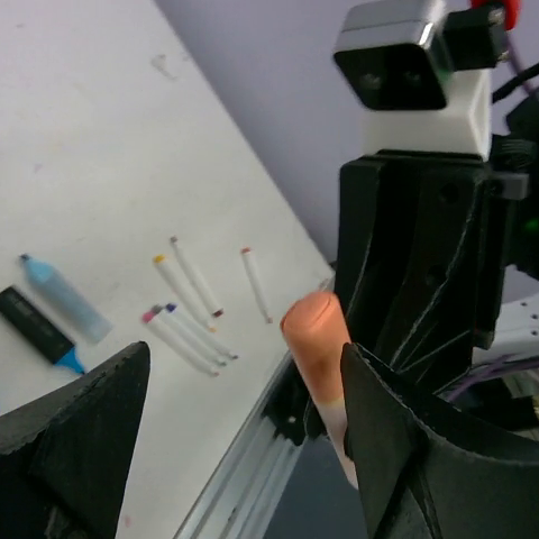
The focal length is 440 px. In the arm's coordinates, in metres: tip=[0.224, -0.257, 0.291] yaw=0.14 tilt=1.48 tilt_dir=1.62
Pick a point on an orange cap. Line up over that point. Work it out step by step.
Orange cap: at (316, 343)
Where the gripper would land: (251, 345)
Error right in the image ~ 0.009 m
Error up in the image ~ -0.003 m
Image right, in the arm's axes = (cos(yaw), sin(yaw)) = (cos(0.14), sin(0.14)) = (0.990, 0.140)
Image up, in the arm's axes = (-sin(yaw), cos(yaw)) = (-0.140, 0.990)
Move = error right * image right + error up * image up = 0.009 * (0.990, 0.140) + (-0.003) * (-0.140, 0.990) = (0.009, -0.002) m
New position = tip + move = (0.224, -0.257) + (0.009, -0.002) = (0.233, -0.259) m
Length of the move = sqrt(0.009**2 + (-0.002)**2) = 0.009 m
Lined up already (within 0.02 m)? 0.009 < 0.02, so yes
